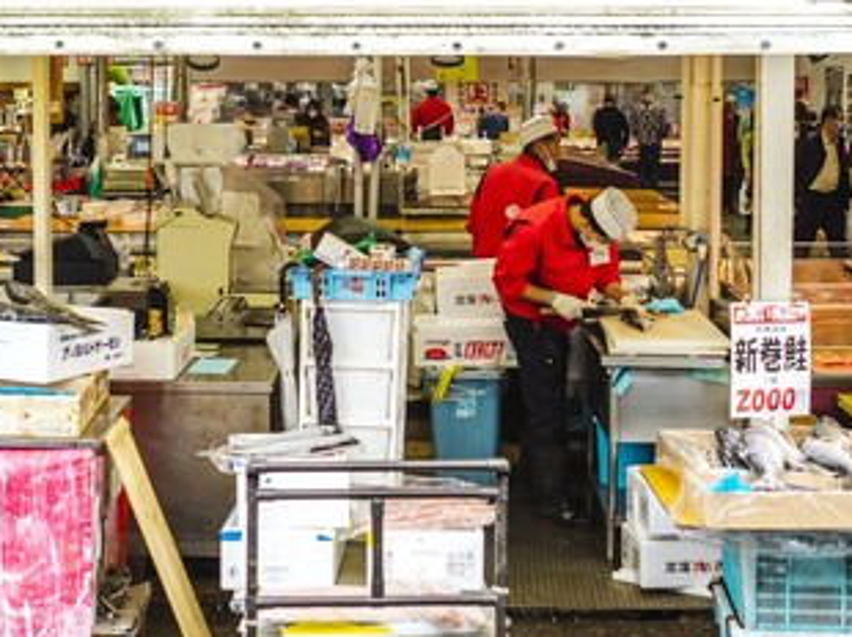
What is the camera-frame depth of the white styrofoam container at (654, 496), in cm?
640.2
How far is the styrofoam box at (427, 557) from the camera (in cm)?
534.4
